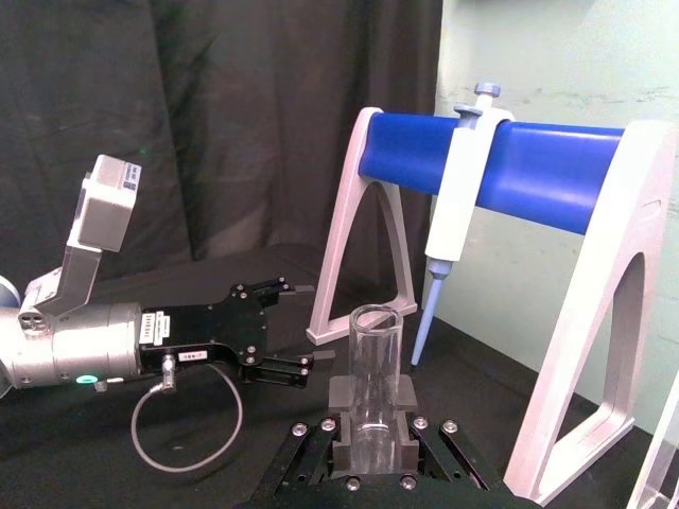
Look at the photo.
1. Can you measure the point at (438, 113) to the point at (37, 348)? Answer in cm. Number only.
79.4
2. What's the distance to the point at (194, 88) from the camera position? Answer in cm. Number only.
66.8
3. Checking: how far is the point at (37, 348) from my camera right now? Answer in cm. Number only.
28.3
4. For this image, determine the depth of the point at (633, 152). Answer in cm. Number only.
24.7
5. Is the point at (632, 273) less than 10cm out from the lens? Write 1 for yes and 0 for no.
0
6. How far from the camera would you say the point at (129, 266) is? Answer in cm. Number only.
70.4
